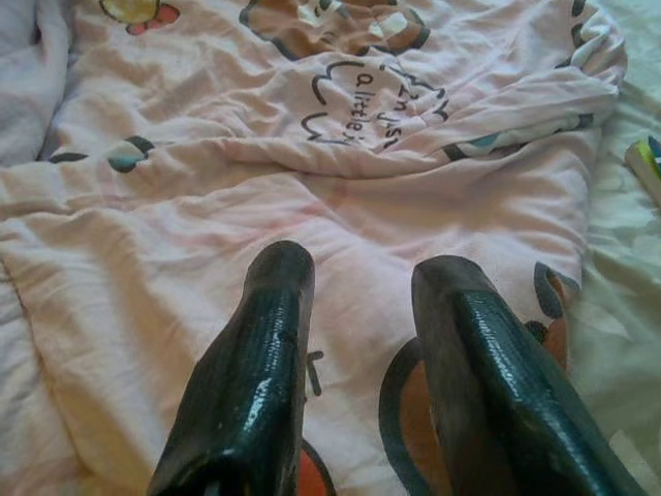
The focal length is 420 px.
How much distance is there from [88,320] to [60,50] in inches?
12.49

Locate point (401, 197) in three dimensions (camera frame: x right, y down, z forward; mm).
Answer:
(46, -34, 279)

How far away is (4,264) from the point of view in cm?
23.0

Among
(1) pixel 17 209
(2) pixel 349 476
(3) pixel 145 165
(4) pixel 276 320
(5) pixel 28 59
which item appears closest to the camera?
(4) pixel 276 320

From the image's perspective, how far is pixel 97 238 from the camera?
0.809 feet

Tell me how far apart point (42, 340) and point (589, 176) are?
0.35 metres

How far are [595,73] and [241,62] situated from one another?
30.9 cm

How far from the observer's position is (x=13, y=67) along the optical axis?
0.33 meters

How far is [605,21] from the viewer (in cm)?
35.9

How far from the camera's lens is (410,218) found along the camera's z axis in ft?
0.89

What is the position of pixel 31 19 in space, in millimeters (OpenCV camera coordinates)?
(-299, -229, 413)

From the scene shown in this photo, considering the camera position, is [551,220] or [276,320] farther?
[551,220]

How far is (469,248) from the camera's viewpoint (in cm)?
23.9

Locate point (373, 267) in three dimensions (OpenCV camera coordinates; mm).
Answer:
(23, 10, 237)

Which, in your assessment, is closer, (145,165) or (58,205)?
(58,205)

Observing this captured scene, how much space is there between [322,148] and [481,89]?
15.5cm

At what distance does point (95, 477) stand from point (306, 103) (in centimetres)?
29.9

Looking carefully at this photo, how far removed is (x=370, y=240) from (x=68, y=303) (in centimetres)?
17.4

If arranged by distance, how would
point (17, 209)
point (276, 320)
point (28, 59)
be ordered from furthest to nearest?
1. point (28, 59)
2. point (17, 209)
3. point (276, 320)

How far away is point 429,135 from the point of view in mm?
291

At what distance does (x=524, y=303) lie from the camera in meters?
0.19

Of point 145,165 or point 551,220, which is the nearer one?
point 551,220

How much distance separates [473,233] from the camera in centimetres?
25.7
